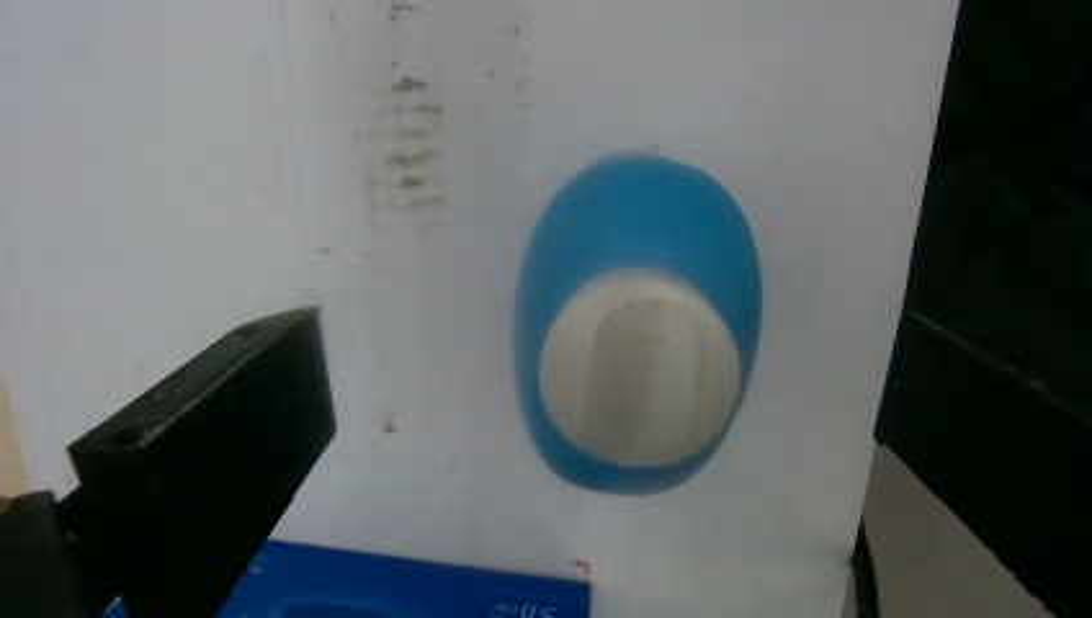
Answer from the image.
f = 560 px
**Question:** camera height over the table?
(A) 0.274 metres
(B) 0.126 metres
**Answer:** A

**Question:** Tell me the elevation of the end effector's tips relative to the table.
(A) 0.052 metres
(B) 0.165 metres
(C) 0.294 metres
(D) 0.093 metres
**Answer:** B

